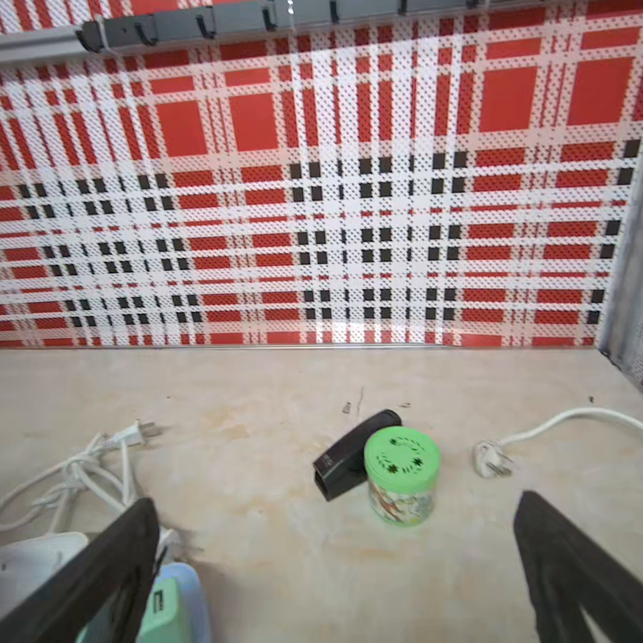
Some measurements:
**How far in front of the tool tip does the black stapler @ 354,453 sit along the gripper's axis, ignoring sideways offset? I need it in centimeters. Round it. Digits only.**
20

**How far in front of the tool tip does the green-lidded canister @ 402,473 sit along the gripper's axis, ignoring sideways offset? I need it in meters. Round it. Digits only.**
0.16

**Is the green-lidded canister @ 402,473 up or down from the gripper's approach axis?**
down

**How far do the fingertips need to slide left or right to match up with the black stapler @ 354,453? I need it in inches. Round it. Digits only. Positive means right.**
+1

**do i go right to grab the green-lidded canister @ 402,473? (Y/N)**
Y

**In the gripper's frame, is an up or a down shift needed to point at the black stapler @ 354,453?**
down

